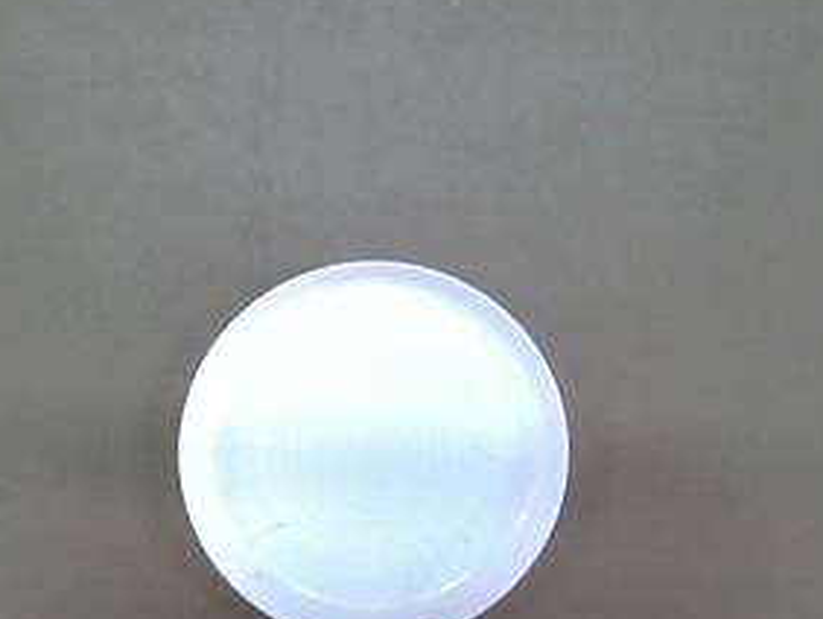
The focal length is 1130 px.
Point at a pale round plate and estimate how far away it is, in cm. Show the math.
Location: (377, 427)
Opposite edges: (203, 368), (545, 539)
Apparent size = √((545 − 203)² + (539 − 368)²) = 382 px
Real size ≈ 18.3 cm
Distance from the camera = focal length × real size / apparent size = 1130 × 18.3 / 382 = 54.1 cm
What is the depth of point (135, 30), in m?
0.518
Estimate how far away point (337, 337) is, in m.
0.541
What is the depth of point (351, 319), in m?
0.539
